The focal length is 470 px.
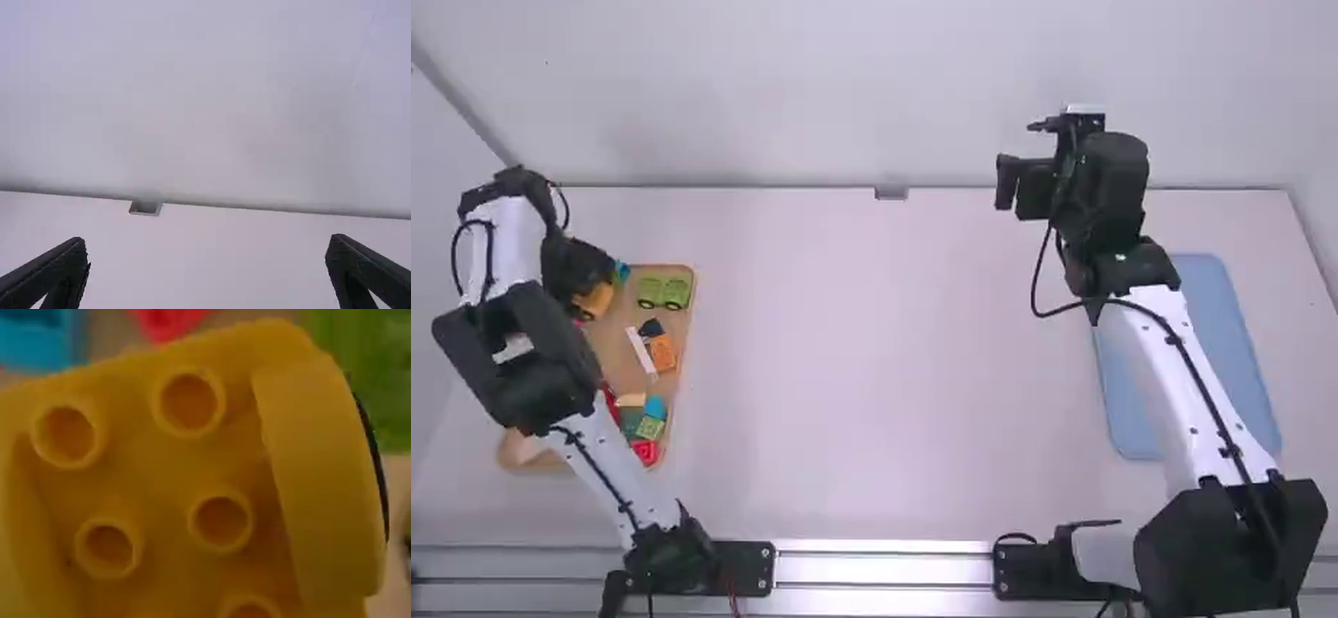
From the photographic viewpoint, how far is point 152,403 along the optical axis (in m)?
0.061

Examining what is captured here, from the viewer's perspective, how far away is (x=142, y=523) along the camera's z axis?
0.066 metres

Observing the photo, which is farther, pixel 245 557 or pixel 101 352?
pixel 101 352

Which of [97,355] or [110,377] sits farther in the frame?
[97,355]

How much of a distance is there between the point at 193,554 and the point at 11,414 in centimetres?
3.2

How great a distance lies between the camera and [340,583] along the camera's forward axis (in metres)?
0.061

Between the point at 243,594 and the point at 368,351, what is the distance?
0.103m

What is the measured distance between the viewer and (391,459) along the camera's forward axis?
17.9 centimetres

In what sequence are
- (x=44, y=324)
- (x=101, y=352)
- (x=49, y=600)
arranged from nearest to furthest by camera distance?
(x=49, y=600), (x=44, y=324), (x=101, y=352)

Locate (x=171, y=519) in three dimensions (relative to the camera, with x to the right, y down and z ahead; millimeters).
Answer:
(-5, 8, 66)

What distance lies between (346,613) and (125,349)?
0.460 ft

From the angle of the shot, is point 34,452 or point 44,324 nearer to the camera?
point 34,452

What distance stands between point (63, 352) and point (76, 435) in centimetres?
10.7

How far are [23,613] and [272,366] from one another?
0.149 ft

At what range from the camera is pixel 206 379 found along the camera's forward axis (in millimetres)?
61

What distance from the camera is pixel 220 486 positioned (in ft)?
0.206

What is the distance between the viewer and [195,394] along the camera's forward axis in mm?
63

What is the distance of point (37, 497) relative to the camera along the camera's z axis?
0.066 meters

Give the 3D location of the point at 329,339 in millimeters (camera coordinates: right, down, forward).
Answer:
(40, -39, 151)

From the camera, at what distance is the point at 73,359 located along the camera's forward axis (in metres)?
0.168

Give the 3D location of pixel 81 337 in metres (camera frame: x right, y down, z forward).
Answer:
(-0.043, -0.044, 0.174)

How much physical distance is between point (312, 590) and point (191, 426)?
0.090 feet

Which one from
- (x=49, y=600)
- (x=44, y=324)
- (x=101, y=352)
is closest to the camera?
(x=49, y=600)
